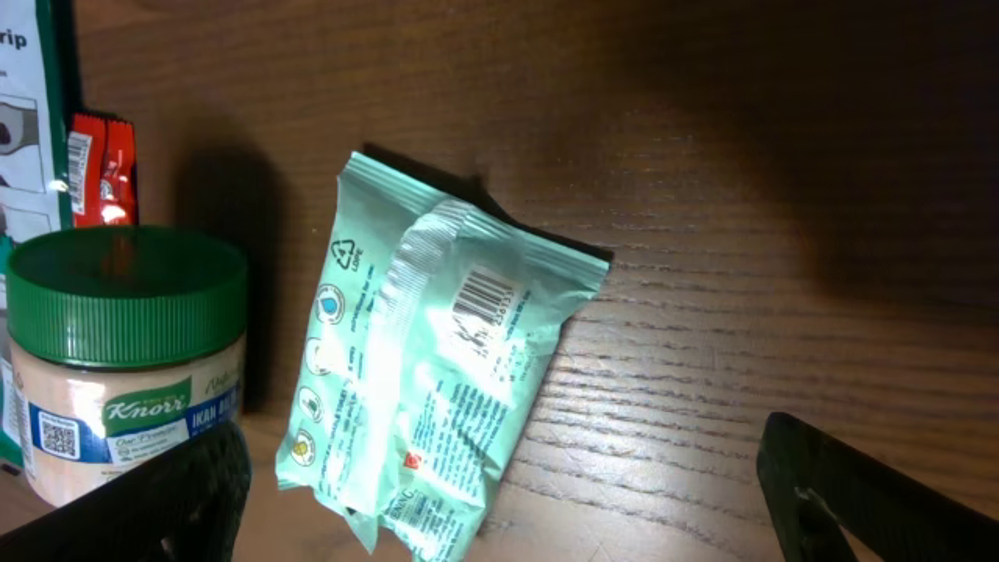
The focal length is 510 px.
If this shot were displayed mirrored, like a selfie preview, is the green-lidded Knorr jar seen at column 127, row 294 on the right or left of the small barcode seen at column 484, row 302?
A) left B) right
B)

If I stand where the camera is, which way do I move my hand to go from the small barcode seen at column 484, row 302 to the green-lidded Knorr jar seen at column 127, row 294, left or right?
A) right B) left
B)

